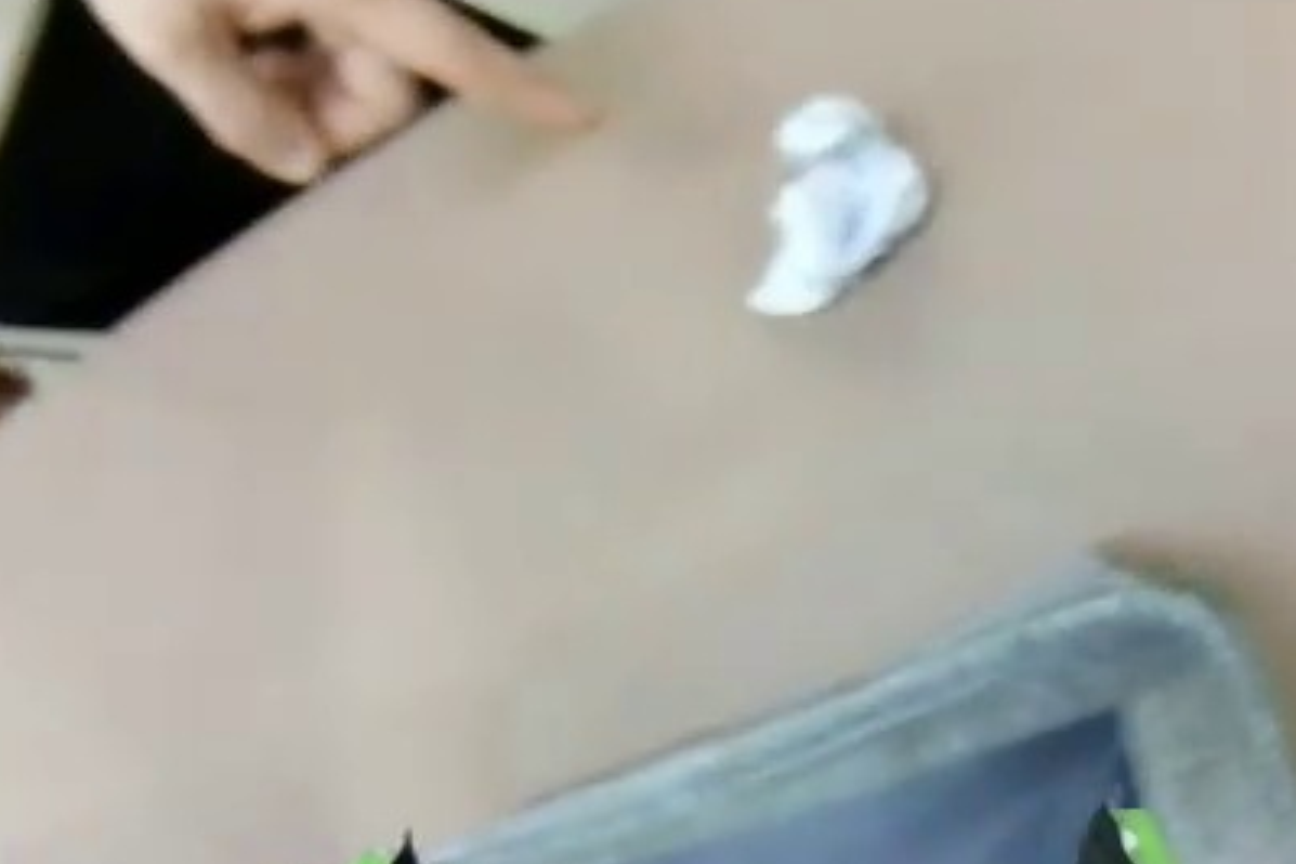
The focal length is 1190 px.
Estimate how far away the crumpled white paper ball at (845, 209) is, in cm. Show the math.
Actual size ≈ 6.7 cm
Edge pixels: (831, 302), (862, 103)
Apparent size = √((862 - 831)² + (302 - 103)²) = 201 px
Distance = focal length × actual size / apparent size = 1190 × 6.7 / 201 = 39.7 cm
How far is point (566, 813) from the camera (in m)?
0.353
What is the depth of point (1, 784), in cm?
58.6
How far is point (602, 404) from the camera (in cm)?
42.7
